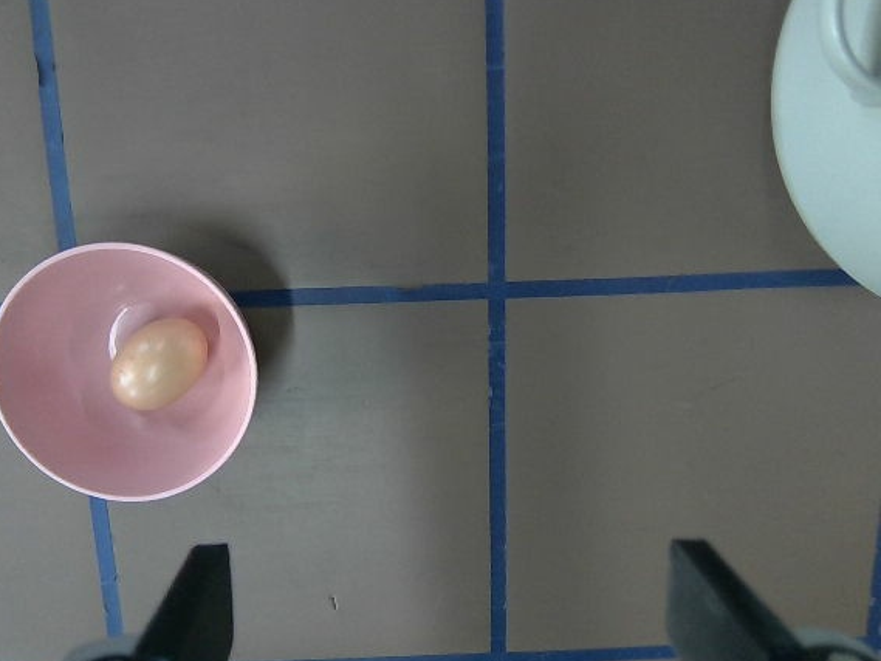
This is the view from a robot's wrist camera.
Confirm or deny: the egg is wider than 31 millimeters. yes
